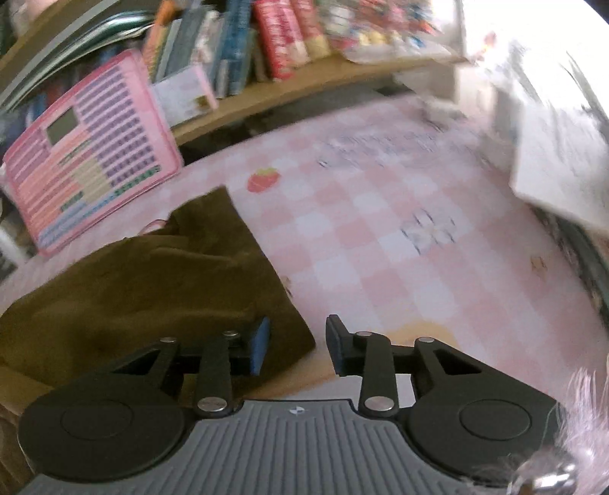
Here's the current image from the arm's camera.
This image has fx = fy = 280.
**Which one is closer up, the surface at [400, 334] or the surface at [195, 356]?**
The surface at [195, 356].

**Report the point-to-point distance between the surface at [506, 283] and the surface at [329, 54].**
Roughly 473 millimetres.

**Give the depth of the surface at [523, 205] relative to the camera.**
Roughly 187 millimetres.

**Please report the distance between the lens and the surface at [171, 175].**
Roughly 362 millimetres.

